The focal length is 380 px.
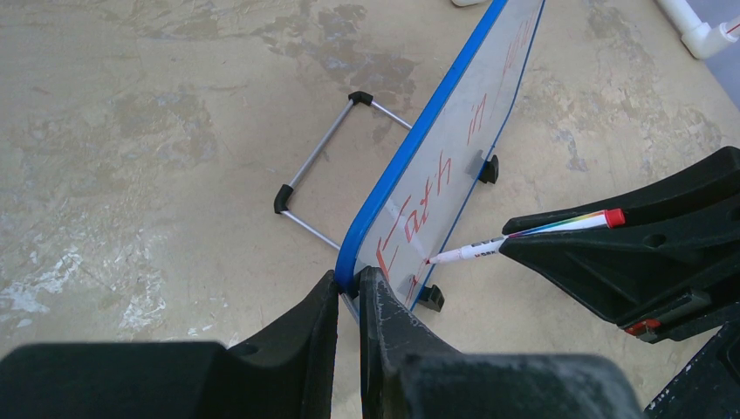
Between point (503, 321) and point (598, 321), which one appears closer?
point (503, 321)

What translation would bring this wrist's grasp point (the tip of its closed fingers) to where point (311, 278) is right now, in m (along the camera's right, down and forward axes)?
(-0.046, 0.031, 0.170)

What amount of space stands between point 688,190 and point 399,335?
18.7 centimetres

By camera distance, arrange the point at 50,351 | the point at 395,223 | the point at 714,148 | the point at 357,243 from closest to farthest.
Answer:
the point at 50,351, the point at 357,243, the point at 395,223, the point at 714,148

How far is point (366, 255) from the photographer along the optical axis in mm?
135

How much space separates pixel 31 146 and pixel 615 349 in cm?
55.7

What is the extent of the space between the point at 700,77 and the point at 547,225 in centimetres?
55.6

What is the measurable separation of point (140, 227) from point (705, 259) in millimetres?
362

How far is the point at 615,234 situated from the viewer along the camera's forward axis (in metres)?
0.197

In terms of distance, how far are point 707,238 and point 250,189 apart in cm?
30.5

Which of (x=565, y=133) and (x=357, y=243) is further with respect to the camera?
(x=565, y=133)

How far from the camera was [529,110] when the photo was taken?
44.5cm

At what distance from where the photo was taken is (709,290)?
18.5 centimetres

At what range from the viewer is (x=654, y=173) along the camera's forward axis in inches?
18.65

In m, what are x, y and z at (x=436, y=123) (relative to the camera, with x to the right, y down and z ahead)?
(0.025, -0.036, 0.152)

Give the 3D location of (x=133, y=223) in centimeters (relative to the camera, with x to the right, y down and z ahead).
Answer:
(-19.1, 0.8, 29.2)

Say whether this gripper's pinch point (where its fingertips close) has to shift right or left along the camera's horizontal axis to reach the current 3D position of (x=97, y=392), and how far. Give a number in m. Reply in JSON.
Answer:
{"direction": "left", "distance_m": 0.016}

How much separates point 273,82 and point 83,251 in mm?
214

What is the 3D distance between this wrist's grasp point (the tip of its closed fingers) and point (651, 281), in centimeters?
16.6

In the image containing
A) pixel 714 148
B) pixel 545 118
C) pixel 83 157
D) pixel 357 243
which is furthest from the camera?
pixel 714 148

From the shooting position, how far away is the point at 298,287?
313mm

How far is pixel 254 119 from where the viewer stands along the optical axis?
346mm

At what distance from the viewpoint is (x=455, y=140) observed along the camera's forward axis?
0.200 m

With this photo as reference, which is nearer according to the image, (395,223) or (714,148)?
(395,223)

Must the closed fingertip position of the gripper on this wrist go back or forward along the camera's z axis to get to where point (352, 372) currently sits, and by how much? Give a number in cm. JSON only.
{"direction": "back", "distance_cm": 10.7}

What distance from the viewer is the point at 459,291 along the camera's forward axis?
353mm

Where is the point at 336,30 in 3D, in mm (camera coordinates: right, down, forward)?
(-42, -195, 400)
